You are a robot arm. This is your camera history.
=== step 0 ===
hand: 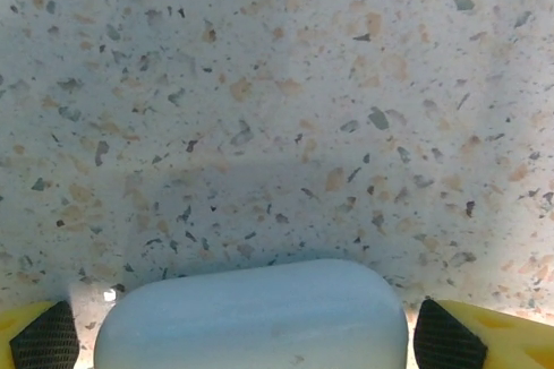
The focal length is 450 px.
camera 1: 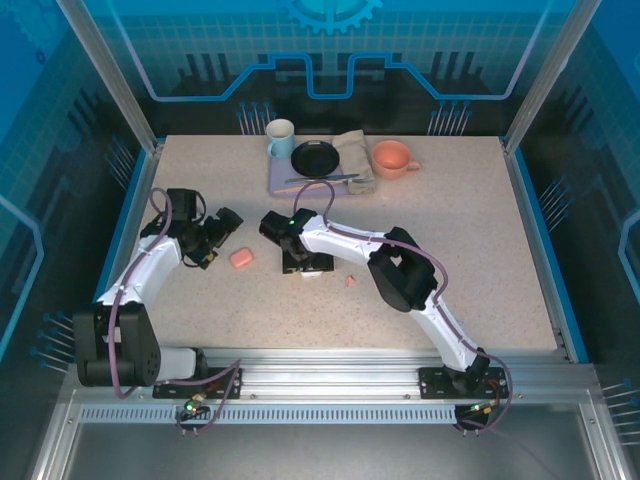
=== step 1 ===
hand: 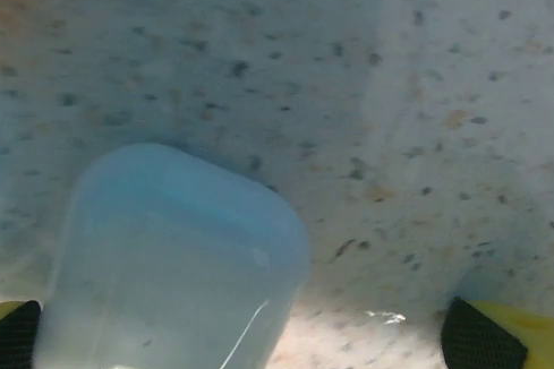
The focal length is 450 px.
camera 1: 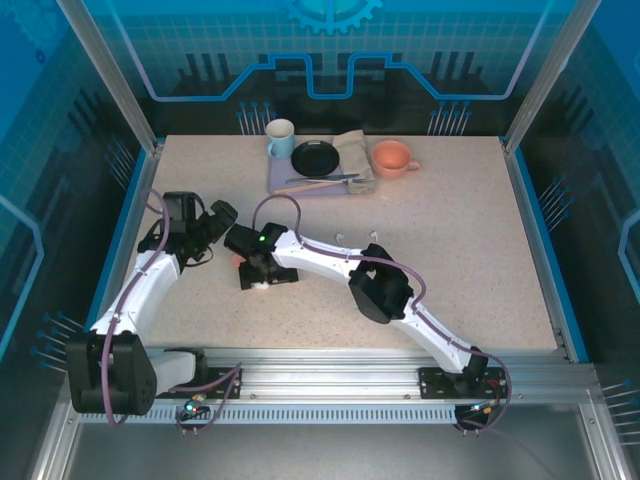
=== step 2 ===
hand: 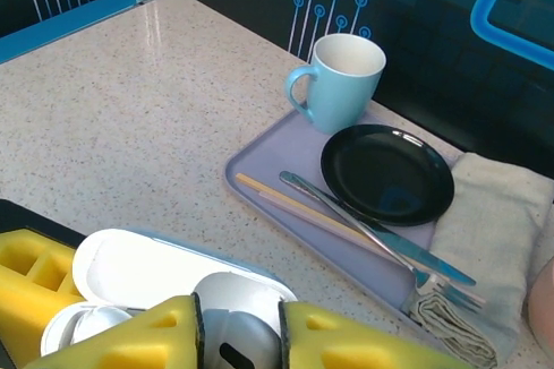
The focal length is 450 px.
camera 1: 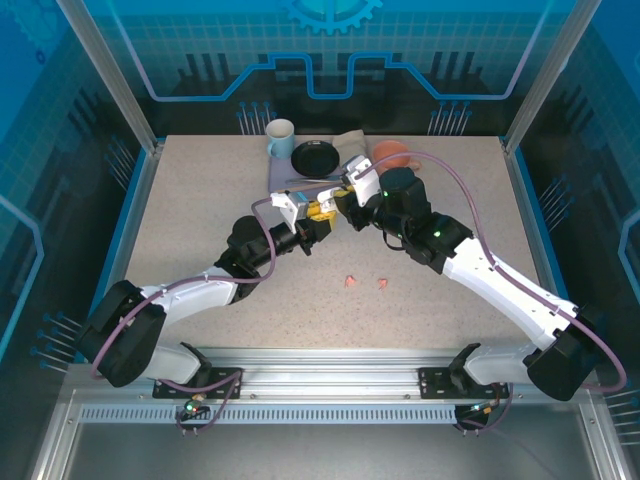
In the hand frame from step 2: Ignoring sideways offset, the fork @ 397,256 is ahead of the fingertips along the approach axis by 27.5 cm.
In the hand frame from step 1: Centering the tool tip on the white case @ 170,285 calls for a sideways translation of 1.3 cm to the left.
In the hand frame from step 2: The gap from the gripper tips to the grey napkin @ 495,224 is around 44.9 cm.
